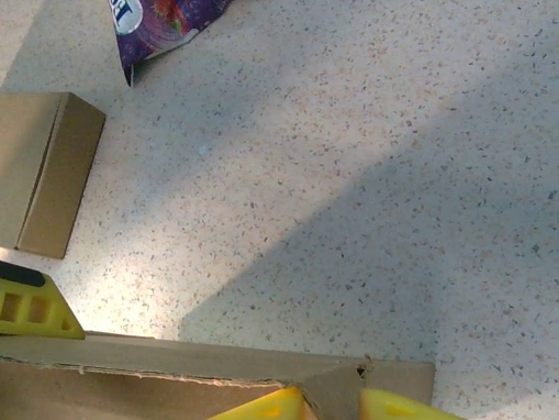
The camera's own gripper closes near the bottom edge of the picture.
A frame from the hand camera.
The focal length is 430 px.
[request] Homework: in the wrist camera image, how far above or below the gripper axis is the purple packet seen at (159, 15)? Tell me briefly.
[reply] Jog 9.1 cm up.
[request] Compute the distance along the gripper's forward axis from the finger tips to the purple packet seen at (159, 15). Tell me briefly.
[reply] 34.5 cm ahead.
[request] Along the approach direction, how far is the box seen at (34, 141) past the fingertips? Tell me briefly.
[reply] That'd be 30.2 cm.
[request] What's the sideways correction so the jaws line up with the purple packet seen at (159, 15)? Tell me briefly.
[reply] Should be 14.4 cm to the left.
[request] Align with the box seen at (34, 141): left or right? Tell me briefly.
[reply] The answer is left.
